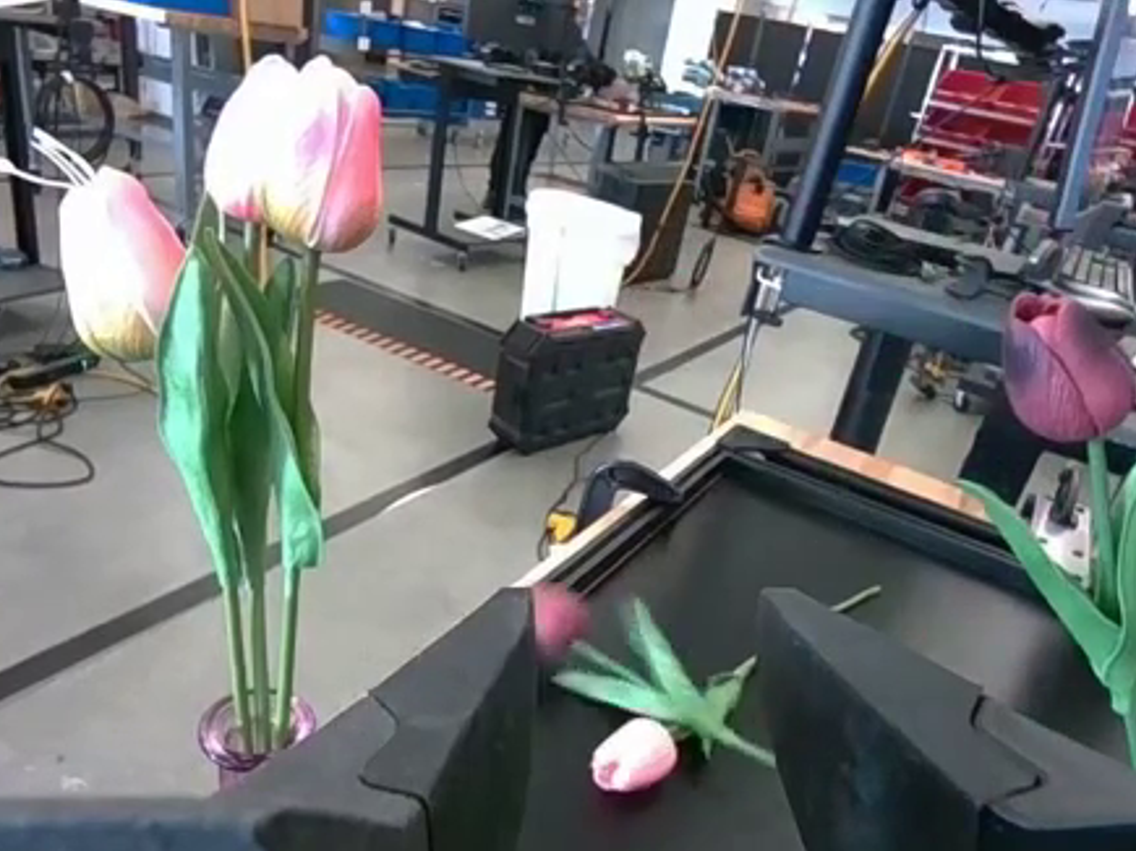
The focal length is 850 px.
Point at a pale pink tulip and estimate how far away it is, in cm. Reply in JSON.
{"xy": [633, 758], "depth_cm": 44.3}
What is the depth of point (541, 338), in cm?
249.2
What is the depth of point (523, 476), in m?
2.529
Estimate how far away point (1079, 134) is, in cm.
93.3
